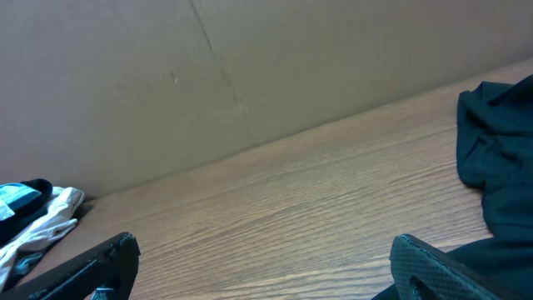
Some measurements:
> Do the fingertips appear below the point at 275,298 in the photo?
no
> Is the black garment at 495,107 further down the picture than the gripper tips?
no
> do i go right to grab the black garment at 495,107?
yes
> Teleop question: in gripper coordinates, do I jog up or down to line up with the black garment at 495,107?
down
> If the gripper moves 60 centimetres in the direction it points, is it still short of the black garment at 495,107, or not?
no
